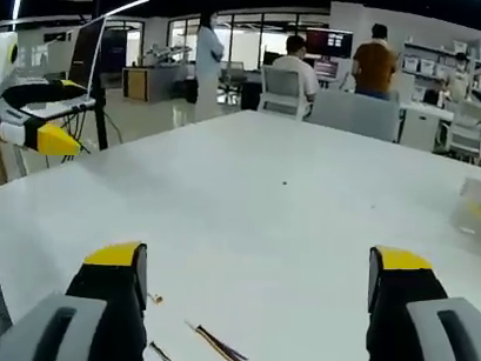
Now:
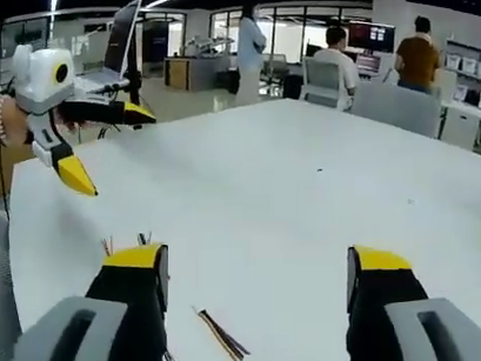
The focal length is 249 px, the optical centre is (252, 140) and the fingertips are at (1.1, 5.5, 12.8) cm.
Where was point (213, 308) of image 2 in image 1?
[207, 323]
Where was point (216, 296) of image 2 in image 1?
[208, 309]
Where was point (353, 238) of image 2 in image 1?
[328, 244]
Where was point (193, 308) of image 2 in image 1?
[189, 324]
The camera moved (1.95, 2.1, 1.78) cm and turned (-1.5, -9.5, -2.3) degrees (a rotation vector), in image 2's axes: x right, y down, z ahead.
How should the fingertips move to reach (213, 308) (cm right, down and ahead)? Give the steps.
Same point in image 1: (207, 323)
Lens distortion: too large to triangulate
Estimated depth ≈ 21.4 cm
Right of the camera ≈ -4.1 cm
Down from the camera ≈ 17.5 cm
Offset = (right, down, depth) - fingertips = (-4.1, 17.5, 21.4) - (1.1, 5.5, 12.8) = (-5.2, 12.0, 8.6) cm
Between the fingers? no
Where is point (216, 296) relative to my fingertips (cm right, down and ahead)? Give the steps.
Same point in image 1: (208, 309)
Lens distortion: too large to triangulate
Estimated depth ≈ 22.9 cm
Right of the camera ≈ -3.9 cm
Down from the camera ≈ 16.9 cm
Offset = (right, down, depth) - fingertips = (-3.9, 16.9, 22.9) - (1.1, 5.5, 12.8) = (-5.0, 11.4, 10.1) cm
Between the fingers? no
